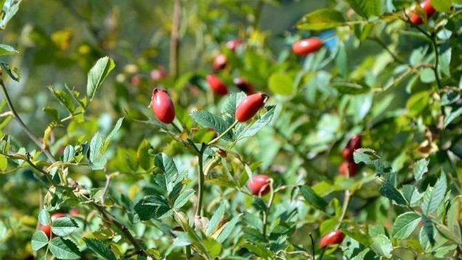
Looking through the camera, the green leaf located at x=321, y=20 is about 647 millimeters away.
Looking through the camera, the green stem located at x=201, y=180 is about 507 millimeters away.
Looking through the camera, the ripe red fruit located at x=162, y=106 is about 529 millimeters away.
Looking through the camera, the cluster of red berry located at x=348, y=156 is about 719 millimeters away.
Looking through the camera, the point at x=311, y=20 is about 646 millimeters away.
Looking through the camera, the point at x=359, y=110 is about 773 millimeters away.
